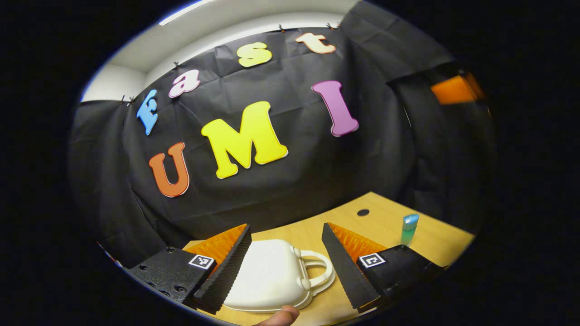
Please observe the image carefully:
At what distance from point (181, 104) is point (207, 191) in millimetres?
561

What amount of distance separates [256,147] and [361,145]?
1.596 ft

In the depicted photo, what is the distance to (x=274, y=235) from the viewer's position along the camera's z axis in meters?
0.532

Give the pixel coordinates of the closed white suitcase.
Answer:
[272,280]

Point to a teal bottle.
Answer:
(409, 228)

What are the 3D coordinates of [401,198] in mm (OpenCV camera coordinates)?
(662, 226, 635)

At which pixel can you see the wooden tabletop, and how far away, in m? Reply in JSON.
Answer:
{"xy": [385, 218], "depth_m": 0.386}

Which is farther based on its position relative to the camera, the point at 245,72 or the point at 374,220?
the point at 245,72

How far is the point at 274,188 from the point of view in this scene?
604 millimetres

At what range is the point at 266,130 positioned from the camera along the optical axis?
588 mm

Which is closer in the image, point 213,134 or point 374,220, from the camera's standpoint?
point 374,220

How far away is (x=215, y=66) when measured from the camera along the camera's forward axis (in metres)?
0.555

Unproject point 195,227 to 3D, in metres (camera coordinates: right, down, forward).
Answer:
(-0.518, 0.388, 0.593)

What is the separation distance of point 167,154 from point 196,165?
0.231 m

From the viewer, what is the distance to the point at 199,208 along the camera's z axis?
0.588 m

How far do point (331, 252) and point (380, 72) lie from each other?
1005mm

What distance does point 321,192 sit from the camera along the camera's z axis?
62.8 cm

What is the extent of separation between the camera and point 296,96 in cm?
59.8

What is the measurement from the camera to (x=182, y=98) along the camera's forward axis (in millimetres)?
556
